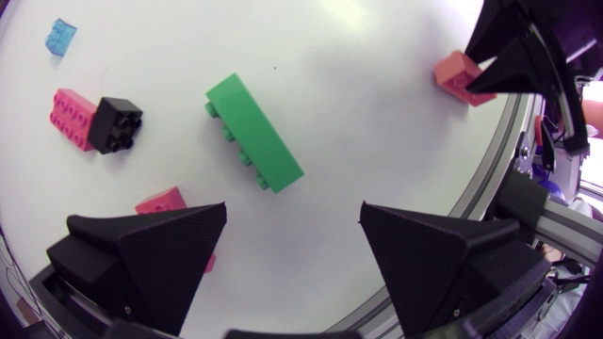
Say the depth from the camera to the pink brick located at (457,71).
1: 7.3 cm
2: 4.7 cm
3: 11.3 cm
3: 11.3 cm
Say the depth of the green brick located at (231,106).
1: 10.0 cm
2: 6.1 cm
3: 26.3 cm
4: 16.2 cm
1: 10.0 cm
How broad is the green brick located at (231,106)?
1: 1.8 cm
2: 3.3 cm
1: 1.8 cm
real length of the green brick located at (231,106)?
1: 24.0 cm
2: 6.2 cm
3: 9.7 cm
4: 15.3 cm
2: 6.2 cm
